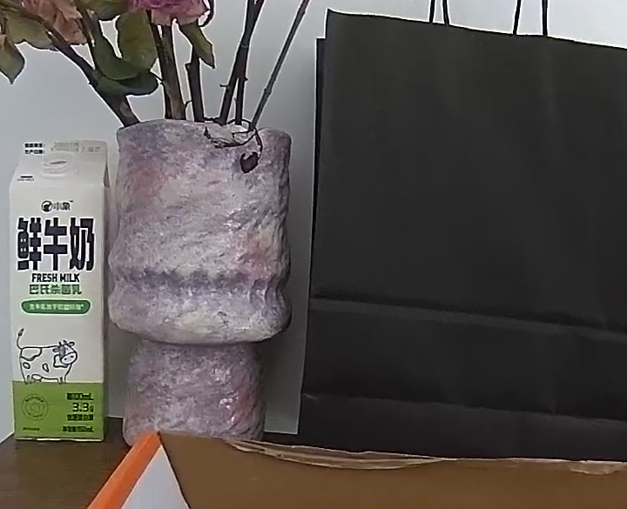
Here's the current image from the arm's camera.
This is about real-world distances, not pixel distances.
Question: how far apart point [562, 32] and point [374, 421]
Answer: approx. 14.3 in

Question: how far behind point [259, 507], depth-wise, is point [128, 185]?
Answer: approx. 4.4 in

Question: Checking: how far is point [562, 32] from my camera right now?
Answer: approx. 20.2 in

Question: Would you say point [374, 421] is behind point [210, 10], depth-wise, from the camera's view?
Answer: yes

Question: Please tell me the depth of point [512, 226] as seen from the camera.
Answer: approx. 16.5 in

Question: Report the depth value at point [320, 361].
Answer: approx. 16.5 in

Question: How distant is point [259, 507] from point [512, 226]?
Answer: approx. 9.6 in

